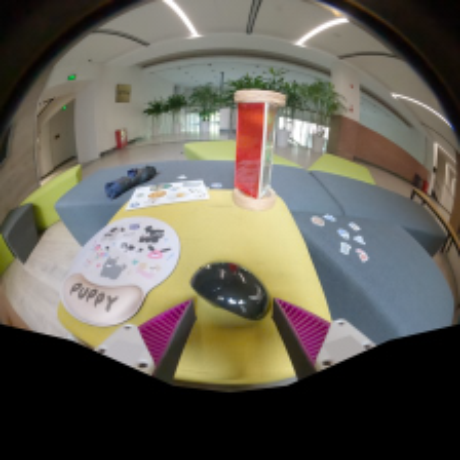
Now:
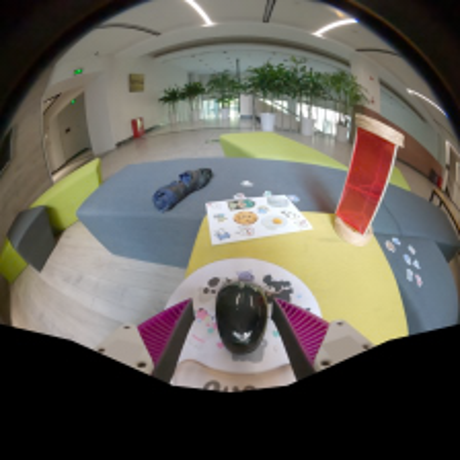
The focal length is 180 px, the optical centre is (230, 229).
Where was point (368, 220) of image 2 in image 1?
[257, 182]
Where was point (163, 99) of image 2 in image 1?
[147, 111]
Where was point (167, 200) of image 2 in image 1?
[114, 189]
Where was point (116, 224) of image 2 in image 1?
[81, 214]
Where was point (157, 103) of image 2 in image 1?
[141, 115]
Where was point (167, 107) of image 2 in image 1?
[150, 120]
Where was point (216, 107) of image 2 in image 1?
[198, 121]
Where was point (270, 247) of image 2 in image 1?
[163, 210]
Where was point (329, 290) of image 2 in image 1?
[198, 239]
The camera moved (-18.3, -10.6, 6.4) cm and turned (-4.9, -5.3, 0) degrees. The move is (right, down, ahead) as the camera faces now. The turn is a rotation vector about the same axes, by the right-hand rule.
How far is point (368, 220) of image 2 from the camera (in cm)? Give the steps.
In image 1: (257, 182)
Lens distortion: too large to triangulate
Depth ≈ 27.3 cm
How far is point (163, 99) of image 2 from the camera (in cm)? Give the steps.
In image 1: (147, 111)
Lens distortion: too large to triangulate
Depth ≈ 461.6 cm
